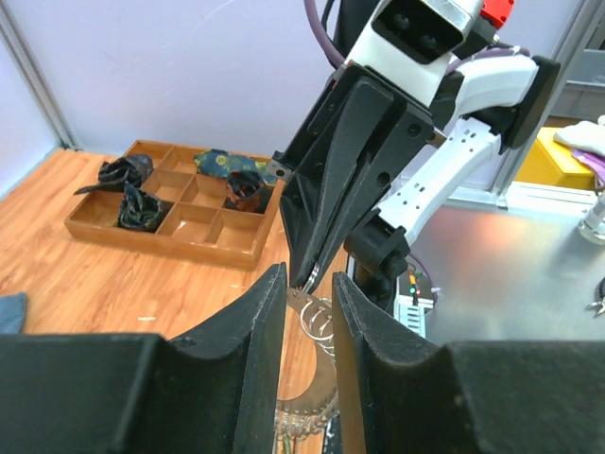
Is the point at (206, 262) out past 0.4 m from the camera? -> yep
